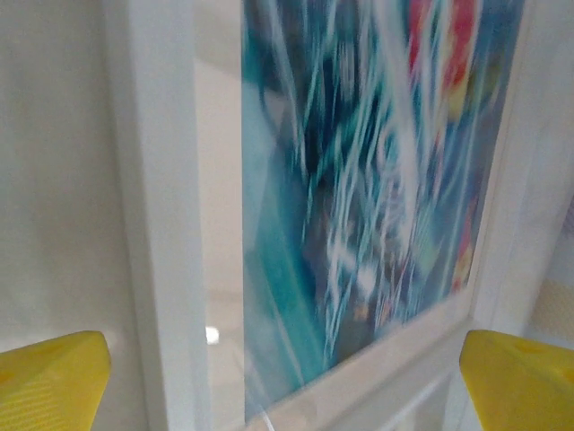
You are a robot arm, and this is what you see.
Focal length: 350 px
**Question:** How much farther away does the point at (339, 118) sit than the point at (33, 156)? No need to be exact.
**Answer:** about 0.08m

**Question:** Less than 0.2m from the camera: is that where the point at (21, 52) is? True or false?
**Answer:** true

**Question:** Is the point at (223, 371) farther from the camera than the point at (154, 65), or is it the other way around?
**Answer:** the point at (223, 371)

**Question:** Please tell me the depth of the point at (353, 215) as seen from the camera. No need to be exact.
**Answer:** about 0.21m

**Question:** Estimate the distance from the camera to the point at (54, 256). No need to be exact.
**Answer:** about 0.11m

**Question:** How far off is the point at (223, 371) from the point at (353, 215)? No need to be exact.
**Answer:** about 0.11m

